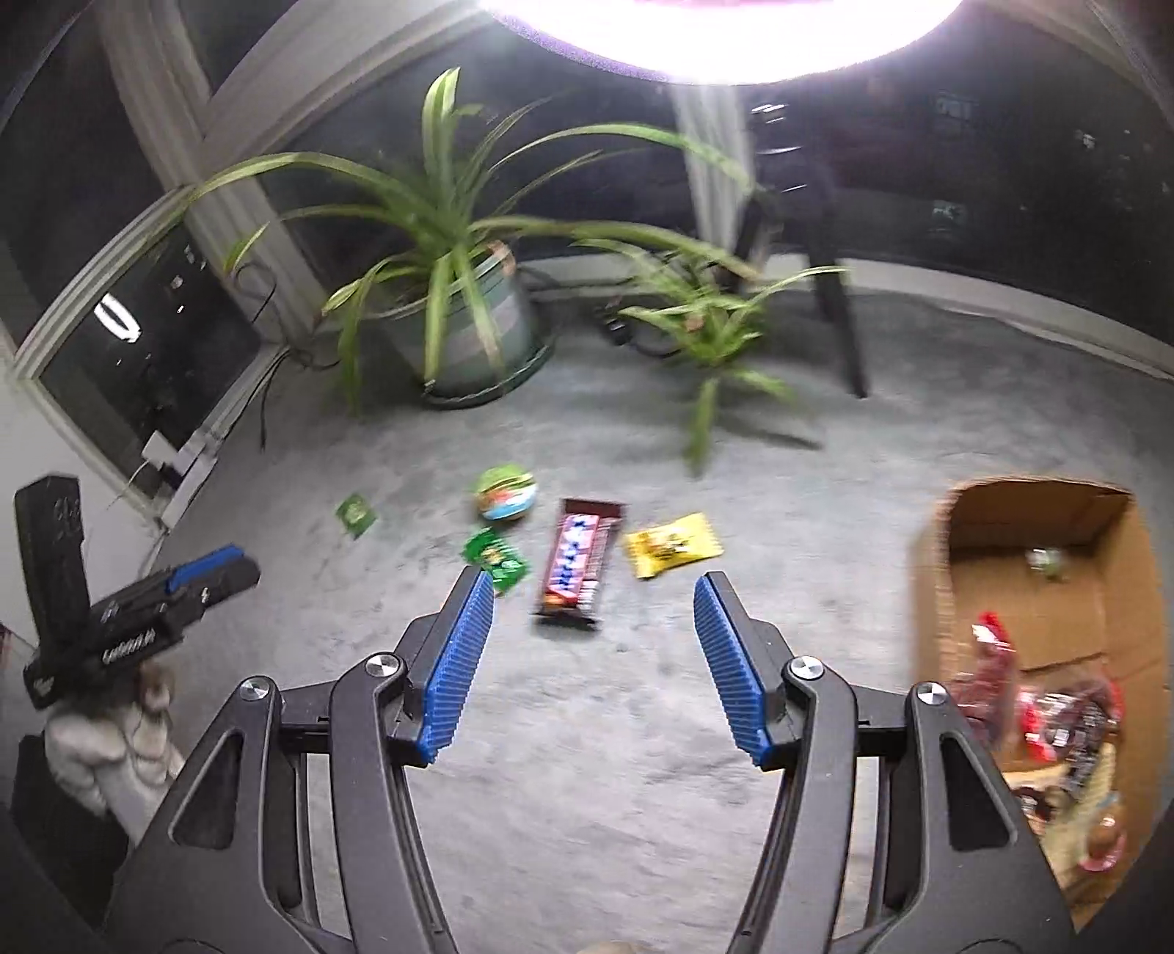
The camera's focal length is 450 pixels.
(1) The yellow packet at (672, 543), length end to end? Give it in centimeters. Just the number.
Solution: 5.3
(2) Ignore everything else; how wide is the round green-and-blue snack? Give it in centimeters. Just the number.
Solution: 4.5
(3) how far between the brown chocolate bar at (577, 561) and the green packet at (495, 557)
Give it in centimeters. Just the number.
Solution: 6.3
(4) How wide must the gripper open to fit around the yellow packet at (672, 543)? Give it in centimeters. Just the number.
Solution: 2.6
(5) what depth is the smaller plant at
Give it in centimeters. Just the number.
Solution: 26.2
